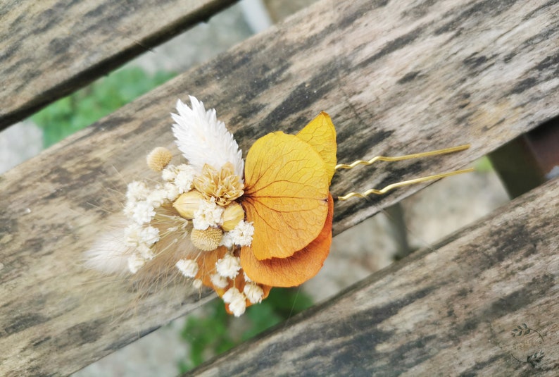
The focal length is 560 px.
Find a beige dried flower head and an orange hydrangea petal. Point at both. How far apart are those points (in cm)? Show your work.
Beige dried flower head: at (219, 184), depth: about 17.7 cm
Orange hydrangea petal: at (284, 195), depth: about 17.2 cm
Offset in the image plane: about 2.1 cm
Depth offset = 17.7 - 17.2 = 0.5 cm
Total distance = sqrt(offset in the image plane^2 + depth offset^2) = sqrt(2.1^2 + 0.5^2) = 2.2 cm
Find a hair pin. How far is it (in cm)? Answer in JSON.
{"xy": [232, 209], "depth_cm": 17.7}
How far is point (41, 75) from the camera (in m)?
0.21
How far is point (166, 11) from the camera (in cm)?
21.2
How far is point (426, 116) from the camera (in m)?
0.20
